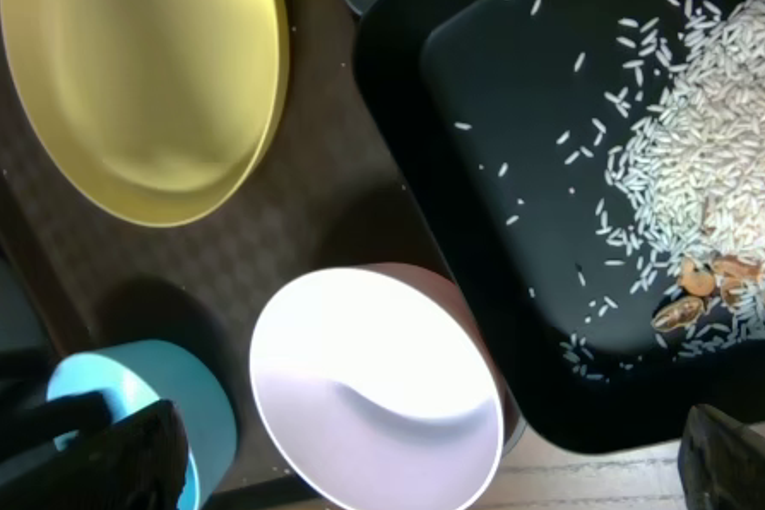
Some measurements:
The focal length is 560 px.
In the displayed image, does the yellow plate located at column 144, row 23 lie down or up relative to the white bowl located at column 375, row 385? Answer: up
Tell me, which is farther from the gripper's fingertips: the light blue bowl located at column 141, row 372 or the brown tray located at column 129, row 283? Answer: the brown tray
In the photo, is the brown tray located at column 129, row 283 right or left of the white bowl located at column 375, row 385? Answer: left
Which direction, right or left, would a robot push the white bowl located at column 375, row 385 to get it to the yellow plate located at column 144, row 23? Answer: left
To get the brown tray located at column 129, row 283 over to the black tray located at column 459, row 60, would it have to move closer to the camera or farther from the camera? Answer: closer
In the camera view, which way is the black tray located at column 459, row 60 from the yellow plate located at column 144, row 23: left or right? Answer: right
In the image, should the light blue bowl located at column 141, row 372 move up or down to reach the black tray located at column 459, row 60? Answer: up
